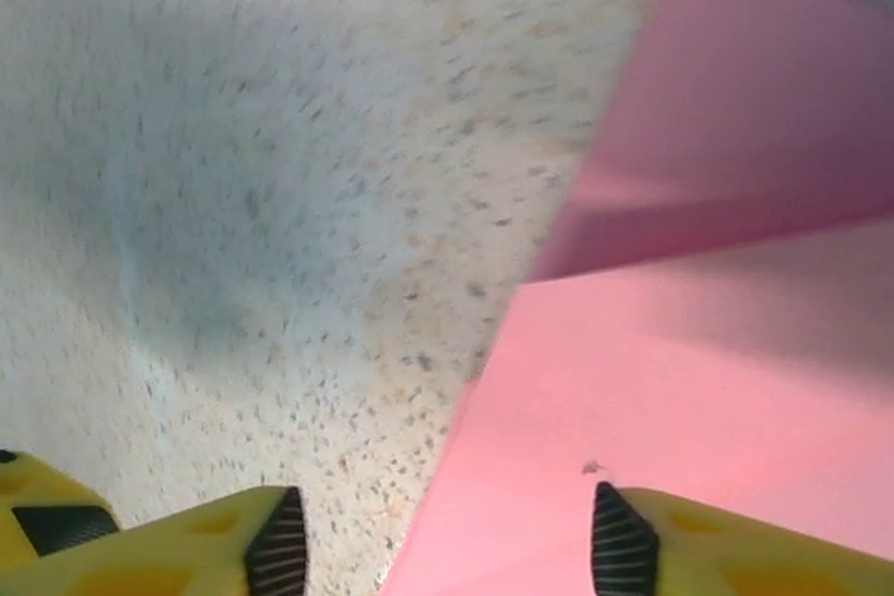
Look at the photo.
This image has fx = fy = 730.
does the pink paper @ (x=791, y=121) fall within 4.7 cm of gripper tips No
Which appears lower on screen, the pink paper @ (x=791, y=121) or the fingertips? The fingertips
